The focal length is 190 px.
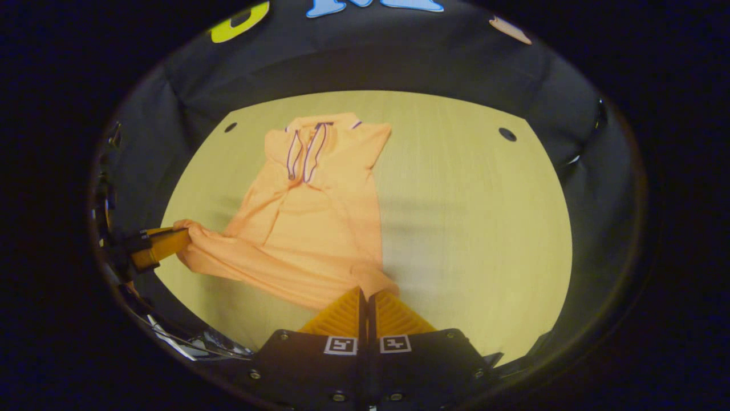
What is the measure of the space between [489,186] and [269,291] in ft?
1.348

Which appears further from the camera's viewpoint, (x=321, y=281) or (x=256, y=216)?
(x=256, y=216)

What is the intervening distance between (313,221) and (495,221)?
11.38 inches

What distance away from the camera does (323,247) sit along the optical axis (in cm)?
24.8

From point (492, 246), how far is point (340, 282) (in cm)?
23.1

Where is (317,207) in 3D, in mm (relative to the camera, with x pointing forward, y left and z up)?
(276, 74, 5)

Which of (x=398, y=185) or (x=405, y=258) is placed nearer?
(x=405, y=258)

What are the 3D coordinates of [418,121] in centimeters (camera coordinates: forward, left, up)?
(36.2, -12.0, 22.9)

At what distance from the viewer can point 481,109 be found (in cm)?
38.3

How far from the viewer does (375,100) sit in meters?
0.417

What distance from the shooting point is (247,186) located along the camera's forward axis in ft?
1.034

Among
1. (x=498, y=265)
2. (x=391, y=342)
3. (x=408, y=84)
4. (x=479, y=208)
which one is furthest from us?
(x=408, y=84)

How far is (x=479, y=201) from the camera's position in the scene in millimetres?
262

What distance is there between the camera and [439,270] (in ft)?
0.732

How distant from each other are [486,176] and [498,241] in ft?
0.460

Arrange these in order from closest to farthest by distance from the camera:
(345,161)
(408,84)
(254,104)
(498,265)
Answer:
(498,265) → (345,161) → (408,84) → (254,104)

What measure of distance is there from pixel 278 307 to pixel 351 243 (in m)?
0.156

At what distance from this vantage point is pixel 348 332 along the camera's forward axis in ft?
0.262

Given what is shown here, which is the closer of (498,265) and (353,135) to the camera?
(498,265)

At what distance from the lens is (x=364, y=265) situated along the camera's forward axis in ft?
0.760

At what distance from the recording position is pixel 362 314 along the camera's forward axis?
10.3cm

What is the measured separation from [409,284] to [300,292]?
0.147m

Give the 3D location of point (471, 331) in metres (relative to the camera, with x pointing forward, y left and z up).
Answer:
(0.173, -0.152, -0.199)
